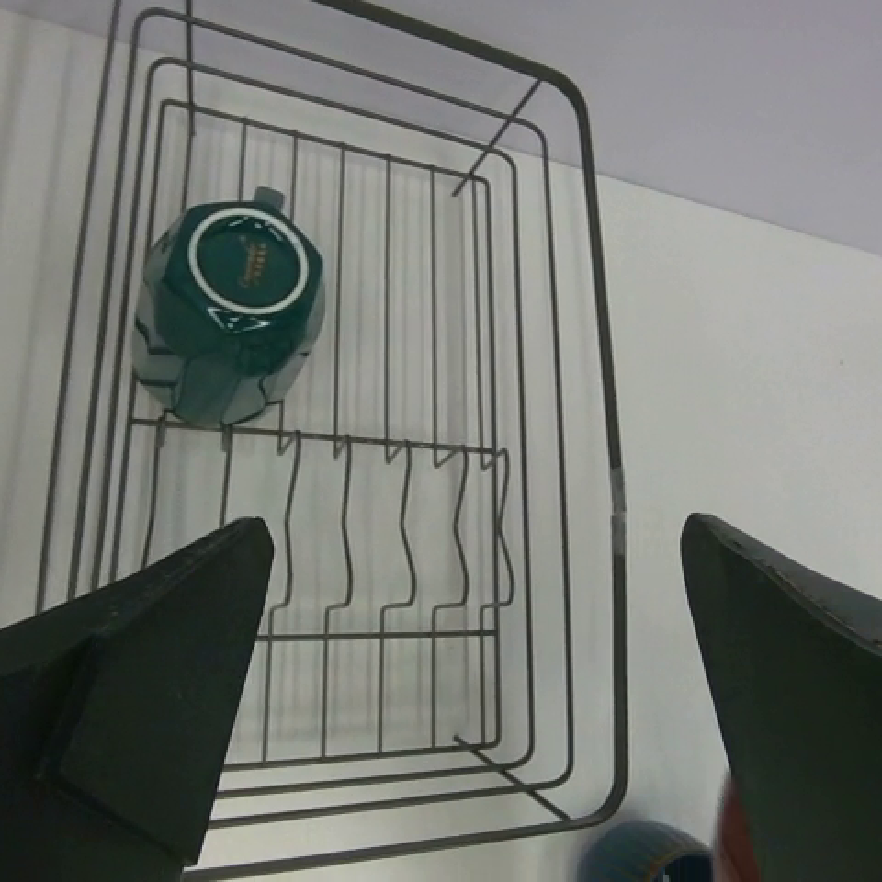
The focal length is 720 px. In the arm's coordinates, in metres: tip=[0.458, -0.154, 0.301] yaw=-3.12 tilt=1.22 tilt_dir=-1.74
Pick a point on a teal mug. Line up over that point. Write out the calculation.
Teal mug: pixel (228, 320)
Spot straight below the gripper: (251, 617)
Error right in the image ≈ -0.040 m
Error up in the image ≈ 0.106 m
Image right, in the arm's axes = (cos(yaw), sin(yaw)) = (cos(-3.12), sin(-3.12)) = (-1.000, -0.022)
Image up, in the arm's axes = (-sin(yaw), cos(yaw)) = (0.022, -1.000)
Move = error right × image right + error up × image up = -0.040 × (-1.000, -0.022) + 0.106 × (0.022, -1.000) = (0.042, -0.105) m
Target = tip + move = (0.458, -0.154) + (0.042, -0.105) = (0.500, -0.259) m
Distance to move = √(0.042² + (-0.105)²) = 0.113 m
Lined up already (within 0.02 m)? 0.113 ≥ 0.02, so no
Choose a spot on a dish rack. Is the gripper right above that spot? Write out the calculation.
Dish rack: pixel (432, 706)
Spot straight below the gripper: (251, 617)
Error right in the image ≈ 0.106 m
Error up in the image ≈ -0.047 m
Image right, in the arm's axes = (cos(yaw), sin(yaw)) = (cos(-3.12), sin(-3.12)) = (-1.000, -0.022)
Image up, in the arm's axes = (-sin(yaw), cos(yaw)) = (0.022, -1.000)
Move = error right × image right + error up × image up = 0.106 × (-1.000, -0.022) + (-0.047) × (0.022, -1.000) = (-0.107, 0.045) m
Target = tip + move = (0.458, -0.154) + (-0.107, 0.045) = (0.351, -0.109) m
Distance to move = √((-0.107)² + 0.045²) = 0.116 m
Lined up (within 0.02 m)? 0.116 ≥ 0.02, so no
